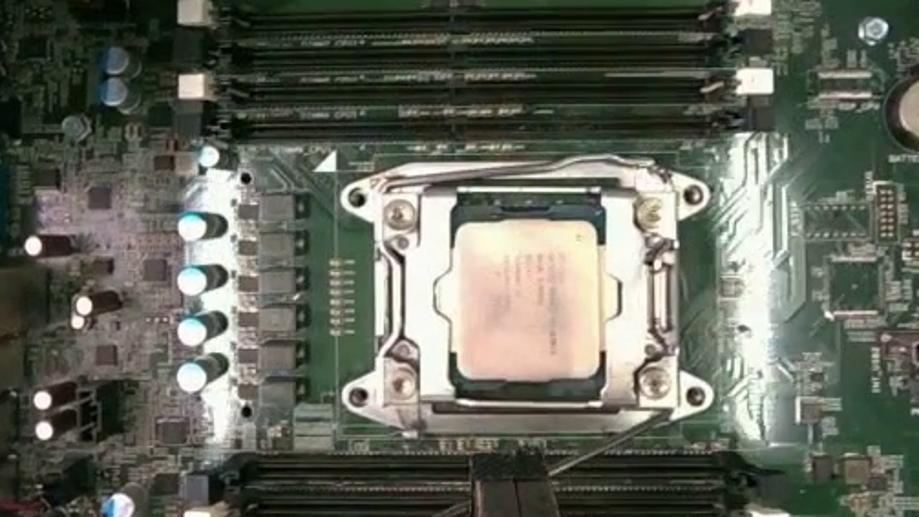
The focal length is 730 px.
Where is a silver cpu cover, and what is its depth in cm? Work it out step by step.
Position in the image: (530, 324)
Opposite edges: (376, 296), (677, 293)
Apparent span = sqrt((677 - 376)^2 + (296 - 293)^2) = 301 px
True span: about 8.2 cm
Depth = focal length * true span / apparent span = 730 * 8.2 / 301 = 19.9 cm
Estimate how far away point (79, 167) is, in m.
0.21
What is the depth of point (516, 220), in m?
0.20
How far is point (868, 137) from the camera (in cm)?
20.3
